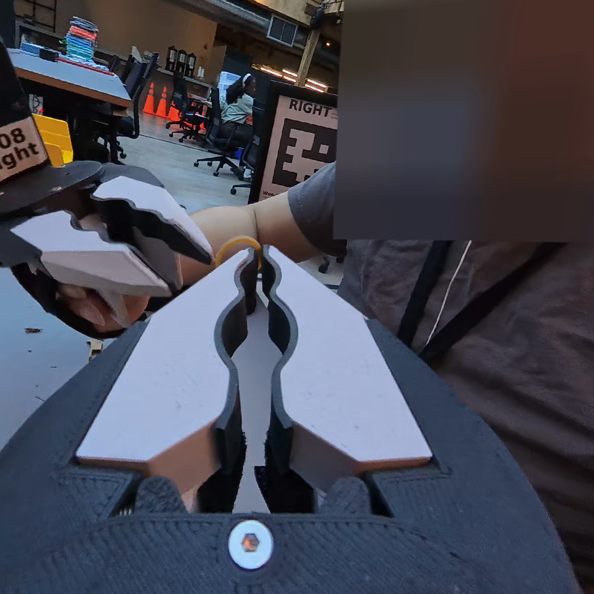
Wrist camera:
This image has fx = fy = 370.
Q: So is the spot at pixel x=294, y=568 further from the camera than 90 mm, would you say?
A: No
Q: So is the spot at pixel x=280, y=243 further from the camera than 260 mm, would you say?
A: Yes
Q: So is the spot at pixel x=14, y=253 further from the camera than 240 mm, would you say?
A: No
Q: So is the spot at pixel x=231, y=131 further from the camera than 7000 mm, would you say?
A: No
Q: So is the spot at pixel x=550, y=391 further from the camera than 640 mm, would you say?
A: No
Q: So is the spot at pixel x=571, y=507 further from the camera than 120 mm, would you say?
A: Yes
